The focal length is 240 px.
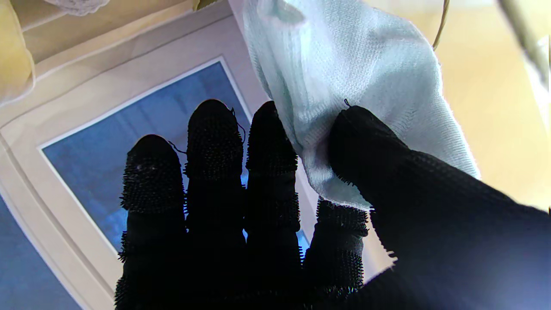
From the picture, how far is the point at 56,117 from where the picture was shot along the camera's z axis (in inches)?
9.79

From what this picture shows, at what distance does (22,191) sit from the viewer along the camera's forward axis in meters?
0.256

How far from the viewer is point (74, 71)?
0.800ft

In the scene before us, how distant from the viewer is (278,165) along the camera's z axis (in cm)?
10.2

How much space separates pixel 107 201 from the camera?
270 millimetres

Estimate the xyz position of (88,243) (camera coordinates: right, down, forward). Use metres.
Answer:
(-0.213, 0.100, 0.272)

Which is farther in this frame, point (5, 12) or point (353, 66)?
point (5, 12)

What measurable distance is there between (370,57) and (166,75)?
22.2cm

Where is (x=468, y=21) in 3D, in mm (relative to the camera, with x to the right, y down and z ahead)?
(231, -160, 272)

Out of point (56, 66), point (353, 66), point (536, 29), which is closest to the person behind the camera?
point (353, 66)

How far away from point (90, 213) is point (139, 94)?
14.9 centimetres

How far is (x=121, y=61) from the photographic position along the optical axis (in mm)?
246

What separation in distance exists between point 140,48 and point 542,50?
47.4cm

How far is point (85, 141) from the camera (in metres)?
0.256

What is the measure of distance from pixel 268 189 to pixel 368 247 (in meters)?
0.242

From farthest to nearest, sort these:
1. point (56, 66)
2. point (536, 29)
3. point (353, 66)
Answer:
point (536, 29)
point (56, 66)
point (353, 66)

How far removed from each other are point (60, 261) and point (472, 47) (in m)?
0.546

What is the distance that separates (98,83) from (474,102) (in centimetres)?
43.3

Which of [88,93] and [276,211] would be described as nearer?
[276,211]

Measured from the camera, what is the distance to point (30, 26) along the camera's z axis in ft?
0.808

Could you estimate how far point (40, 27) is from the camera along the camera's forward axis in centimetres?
24.6

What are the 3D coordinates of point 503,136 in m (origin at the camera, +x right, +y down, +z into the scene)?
(0.294, -0.027, 0.295)

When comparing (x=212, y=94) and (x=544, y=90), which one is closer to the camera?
(x=212, y=94)
